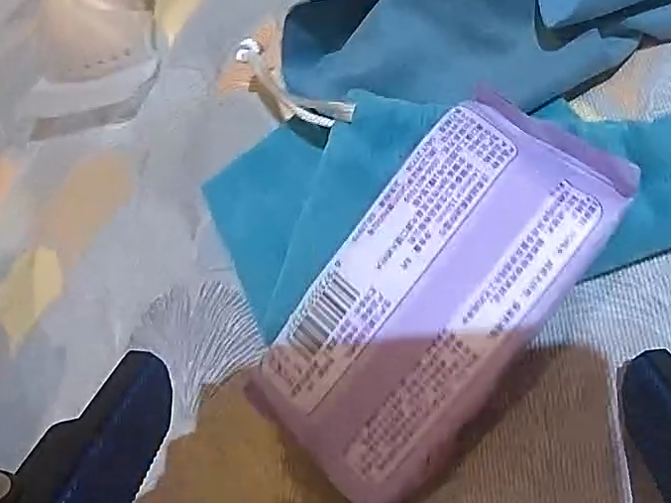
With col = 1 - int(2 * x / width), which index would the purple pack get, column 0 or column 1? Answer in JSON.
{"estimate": "column 0"}

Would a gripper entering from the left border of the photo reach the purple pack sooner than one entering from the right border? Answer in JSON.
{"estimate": "no"}

